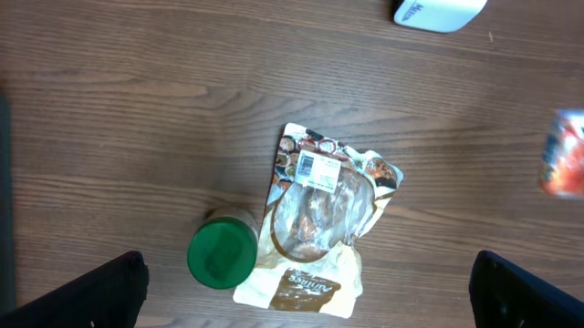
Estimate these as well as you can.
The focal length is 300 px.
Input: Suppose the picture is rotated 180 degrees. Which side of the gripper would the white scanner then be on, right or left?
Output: left
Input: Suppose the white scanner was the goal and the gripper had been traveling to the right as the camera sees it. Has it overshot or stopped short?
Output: stopped short
